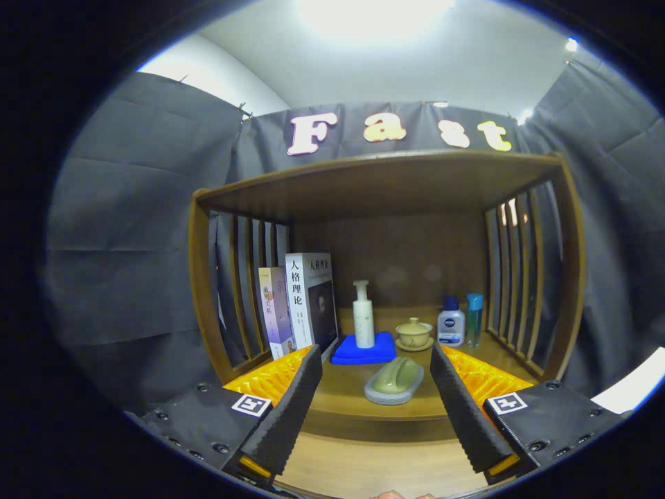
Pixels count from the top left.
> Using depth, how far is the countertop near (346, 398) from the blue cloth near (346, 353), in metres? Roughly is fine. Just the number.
0.14
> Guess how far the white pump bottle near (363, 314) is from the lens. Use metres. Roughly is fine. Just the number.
0.47
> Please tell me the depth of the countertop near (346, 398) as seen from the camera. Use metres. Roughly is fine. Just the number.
0.29
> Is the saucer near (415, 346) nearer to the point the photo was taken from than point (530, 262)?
no
